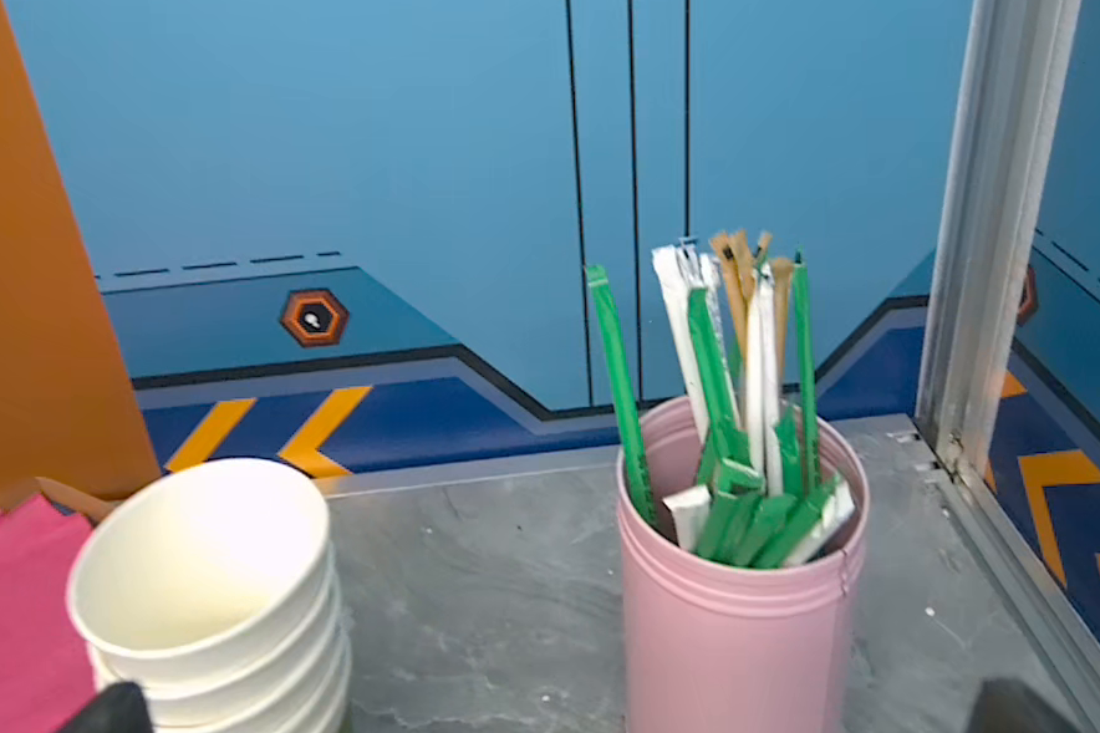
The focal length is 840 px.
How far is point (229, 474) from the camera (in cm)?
33.7
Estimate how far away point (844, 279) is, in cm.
59.7
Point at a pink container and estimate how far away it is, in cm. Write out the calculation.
Pixel: (733, 637)
Edge pixels: (625, 640), (851, 629)
Span in pixels = √((851 - 625)² + (640 - 629)²) = 226 px
Physical span ≈ 9.4 cm
Depth = focal length × physical span / span in pixels = 840 × 9.4 / 226 = 34.9 cm
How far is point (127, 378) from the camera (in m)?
0.586
